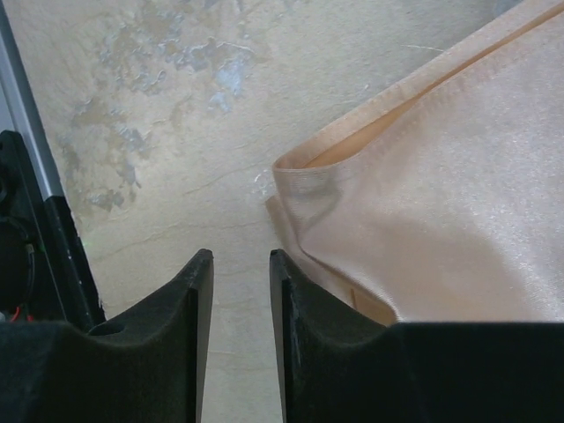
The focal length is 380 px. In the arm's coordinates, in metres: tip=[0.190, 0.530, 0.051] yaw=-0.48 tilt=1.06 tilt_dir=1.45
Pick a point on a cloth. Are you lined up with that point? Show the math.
Cloth: pixel (439, 204)
Spot straight below the gripper: (282, 253)
Gap right in the picture ≈ 0.068 m
Gap up in the picture ≈ 0.019 m
Picture right, in the arm's axes = (cos(yaw), sin(yaw)) = (cos(-0.48), sin(-0.48)) = (0.887, -0.462)
Picture up, in the arm's axes = (-sin(yaw), cos(yaw)) = (0.462, 0.887)
Move = gap right · picture right + gap up · picture up = 0.068 · (0.887, -0.462) + 0.019 · (0.462, 0.887) = (0.069, -0.015) m
Goal = tip + move = (0.190, 0.530) + (0.069, -0.015) = (0.259, 0.515) m
Length of the move = √(0.069² + (-0.015)²) = 0.071 m
Lined up (within 0.02 m)? 0.071 ≥ 0.02, so no
